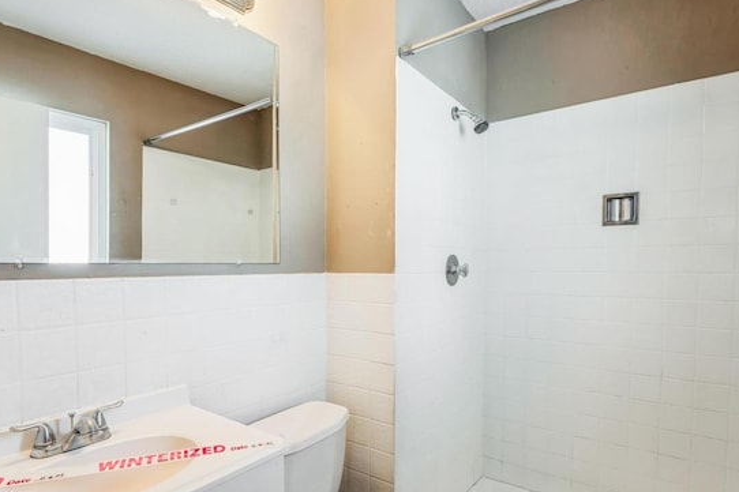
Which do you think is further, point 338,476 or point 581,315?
point 581,315

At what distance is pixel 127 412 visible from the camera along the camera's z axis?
1.06 metres

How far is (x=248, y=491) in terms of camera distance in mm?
867

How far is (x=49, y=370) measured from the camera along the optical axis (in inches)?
37.1

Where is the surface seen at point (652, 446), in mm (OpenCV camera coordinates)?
(1236, 879, 1824)

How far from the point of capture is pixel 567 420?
201 cm

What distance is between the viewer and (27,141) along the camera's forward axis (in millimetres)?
933

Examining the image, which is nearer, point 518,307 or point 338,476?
point 338,476

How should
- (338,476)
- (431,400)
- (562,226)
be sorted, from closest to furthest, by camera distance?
1. (338,476)
2. (431,400)
3. (562,226)

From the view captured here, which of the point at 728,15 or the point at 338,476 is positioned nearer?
the point at 338,476

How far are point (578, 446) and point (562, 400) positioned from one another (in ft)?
0.72

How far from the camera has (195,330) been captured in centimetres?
124

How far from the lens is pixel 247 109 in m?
1.46

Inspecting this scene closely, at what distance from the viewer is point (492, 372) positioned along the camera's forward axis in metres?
2.22

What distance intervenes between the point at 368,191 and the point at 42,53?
40.1 inches

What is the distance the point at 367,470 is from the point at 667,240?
1575 millimetres

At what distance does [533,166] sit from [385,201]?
1008mm

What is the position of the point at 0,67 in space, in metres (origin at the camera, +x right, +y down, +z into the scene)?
(-0.82, -0.39, 0.90)

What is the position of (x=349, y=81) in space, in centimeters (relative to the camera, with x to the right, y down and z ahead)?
(-8, -65, 166)

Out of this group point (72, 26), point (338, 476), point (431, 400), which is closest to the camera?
point (72, 26)

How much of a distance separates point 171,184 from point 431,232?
1.02 meters

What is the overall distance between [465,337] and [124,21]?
1824 millimetres

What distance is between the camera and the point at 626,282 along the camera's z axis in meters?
1.89
